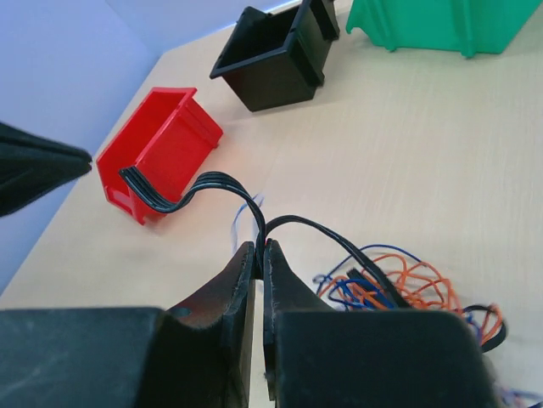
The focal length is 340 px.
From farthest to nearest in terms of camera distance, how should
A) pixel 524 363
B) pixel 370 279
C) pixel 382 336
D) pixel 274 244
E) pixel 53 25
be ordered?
1. pixel 53 25
2. pixel 370 279
3. pixel 524 363
4. pixel 274 244
5. pixel 382 336

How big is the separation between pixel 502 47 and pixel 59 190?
30.58 inches

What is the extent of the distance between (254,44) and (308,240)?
1.035 feet

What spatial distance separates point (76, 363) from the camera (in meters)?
0.031

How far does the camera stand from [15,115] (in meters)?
0.636

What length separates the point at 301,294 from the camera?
0.284 ft

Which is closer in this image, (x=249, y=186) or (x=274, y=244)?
(x=274, y=244)

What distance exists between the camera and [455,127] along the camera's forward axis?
0.287m

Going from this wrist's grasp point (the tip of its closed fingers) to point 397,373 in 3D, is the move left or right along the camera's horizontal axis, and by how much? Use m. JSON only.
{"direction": "right", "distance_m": 0.016}

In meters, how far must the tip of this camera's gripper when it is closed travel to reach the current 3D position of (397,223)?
0.161

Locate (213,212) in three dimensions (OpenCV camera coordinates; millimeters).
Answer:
(-72, 7, 401)

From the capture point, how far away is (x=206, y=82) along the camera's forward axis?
23.78 inches

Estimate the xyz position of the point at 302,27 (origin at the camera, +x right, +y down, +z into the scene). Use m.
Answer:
(0.033, -0.200, 0.373)

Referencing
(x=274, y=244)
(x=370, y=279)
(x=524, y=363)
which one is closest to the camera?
(x=274, y=244)

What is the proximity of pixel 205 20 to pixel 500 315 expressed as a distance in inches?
29.19

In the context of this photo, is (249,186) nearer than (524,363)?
No

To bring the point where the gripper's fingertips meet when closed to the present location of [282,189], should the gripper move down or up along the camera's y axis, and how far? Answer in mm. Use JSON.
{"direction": "up", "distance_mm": 38}

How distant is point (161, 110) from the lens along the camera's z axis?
0.501m

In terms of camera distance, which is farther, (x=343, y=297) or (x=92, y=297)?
(x=92, y=297)

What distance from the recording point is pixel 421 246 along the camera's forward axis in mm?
250

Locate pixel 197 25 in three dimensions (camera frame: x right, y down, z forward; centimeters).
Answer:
(-16.6, -39.5, 72.6)

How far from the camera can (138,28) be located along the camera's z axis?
31.43 inches

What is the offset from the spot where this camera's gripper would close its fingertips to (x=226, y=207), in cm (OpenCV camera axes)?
(-4.9, -1.8, 24.3)

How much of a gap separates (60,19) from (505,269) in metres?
0.870

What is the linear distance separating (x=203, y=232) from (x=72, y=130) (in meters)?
0.513

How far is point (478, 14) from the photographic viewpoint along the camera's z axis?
277mm

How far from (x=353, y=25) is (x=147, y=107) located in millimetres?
304
